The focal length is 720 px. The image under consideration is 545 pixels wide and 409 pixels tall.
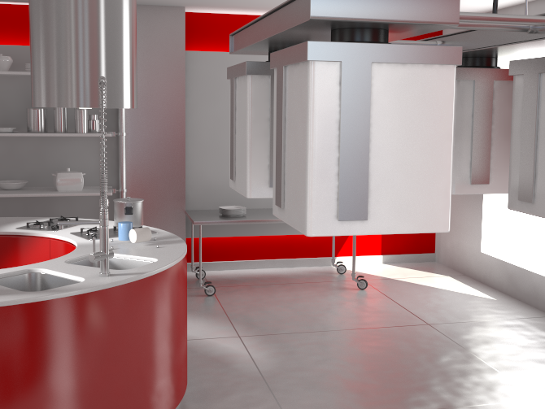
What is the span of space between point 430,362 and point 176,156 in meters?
3.22

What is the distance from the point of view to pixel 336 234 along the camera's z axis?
1.51 ft

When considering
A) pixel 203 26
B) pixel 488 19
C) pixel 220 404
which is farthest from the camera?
pixel 203 26

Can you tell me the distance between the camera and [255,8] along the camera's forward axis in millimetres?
6754

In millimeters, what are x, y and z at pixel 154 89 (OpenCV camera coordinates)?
(-1097, -1072, 6734)

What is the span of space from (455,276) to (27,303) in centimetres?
520

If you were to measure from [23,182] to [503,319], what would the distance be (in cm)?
422

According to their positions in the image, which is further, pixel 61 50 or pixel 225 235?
pixel 225 235

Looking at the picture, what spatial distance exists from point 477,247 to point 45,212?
4.15 metres

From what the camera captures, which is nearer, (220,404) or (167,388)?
(167,388)

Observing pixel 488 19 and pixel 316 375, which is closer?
pixel 488 19

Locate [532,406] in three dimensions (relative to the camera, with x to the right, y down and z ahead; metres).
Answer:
(1.47, 1.14, 4.09)

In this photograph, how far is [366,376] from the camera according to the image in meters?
4.54

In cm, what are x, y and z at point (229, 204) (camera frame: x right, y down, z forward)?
(-42, 0, 711)

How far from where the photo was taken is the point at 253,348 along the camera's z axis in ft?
16.6

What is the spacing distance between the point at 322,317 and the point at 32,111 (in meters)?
3.00

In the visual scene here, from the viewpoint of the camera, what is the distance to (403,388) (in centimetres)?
435

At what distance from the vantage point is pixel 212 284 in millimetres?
6881

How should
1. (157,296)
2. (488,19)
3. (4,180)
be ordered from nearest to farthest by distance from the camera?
1. (488,19)
2. (157,296)
3. (4,180)

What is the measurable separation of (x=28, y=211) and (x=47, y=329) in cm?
392

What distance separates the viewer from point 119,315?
3.28 metres

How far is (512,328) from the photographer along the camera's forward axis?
5.56m

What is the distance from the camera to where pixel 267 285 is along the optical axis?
6832 mm
